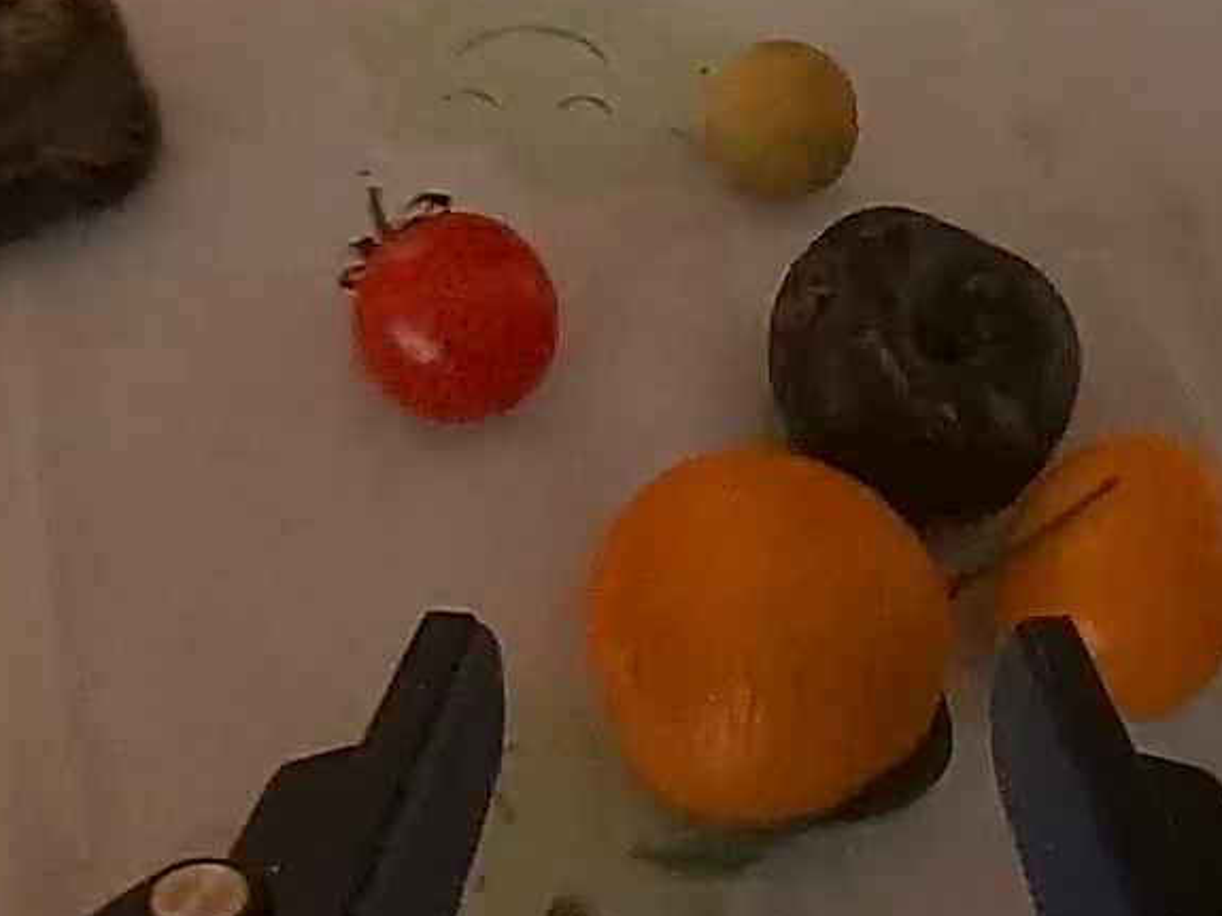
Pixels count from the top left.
[request] Moving a pointer leftward across the image, is the small red tomato near (455, 300) reached after the pale yellowish round fruit near (785, 117)?
[reply] Yes.
[request] To reach the pale yellowish round fruit near (785, 117) starting at the small red tomato near (455, 300), which would be the wrong way to move in the image, right or left?
[reply] Left.
[request] If the two were slid sideways, each keeping its distance from the camera, until they overlapped in the picture, which of the orange near (774, 636) or the pale yellowish round fruit near (785, 117) would be partly hidden?
[reply] The pale yellowish round fruit.
